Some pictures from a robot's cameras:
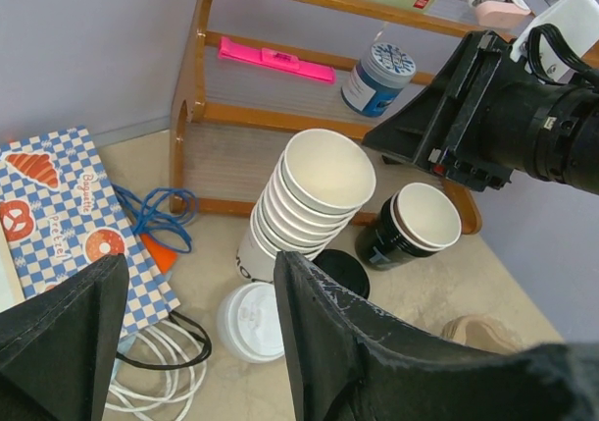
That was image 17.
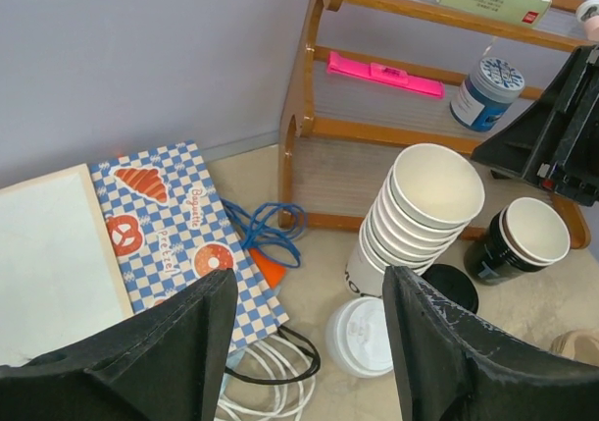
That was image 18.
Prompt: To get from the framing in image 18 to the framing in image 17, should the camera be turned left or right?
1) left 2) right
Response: 2) right

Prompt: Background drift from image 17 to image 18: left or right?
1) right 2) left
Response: 1) right

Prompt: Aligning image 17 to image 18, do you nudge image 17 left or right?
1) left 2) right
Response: 2) right

